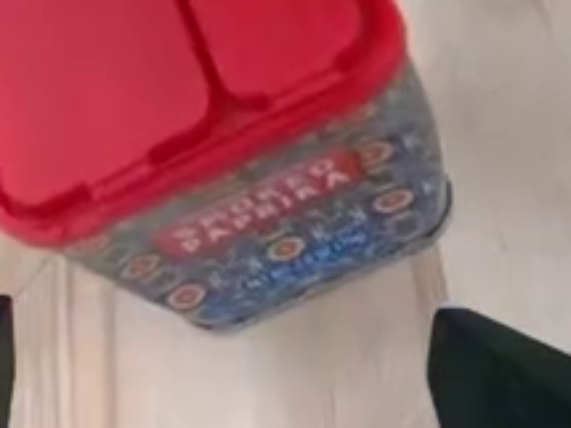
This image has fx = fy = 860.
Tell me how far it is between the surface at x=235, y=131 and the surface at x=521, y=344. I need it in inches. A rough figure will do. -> 2 in
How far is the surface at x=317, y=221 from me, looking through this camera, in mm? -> 151 mm
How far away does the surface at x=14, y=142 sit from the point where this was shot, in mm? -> 124 mm
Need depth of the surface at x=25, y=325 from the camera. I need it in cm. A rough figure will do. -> 21 cm
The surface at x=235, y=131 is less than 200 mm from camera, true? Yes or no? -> yes
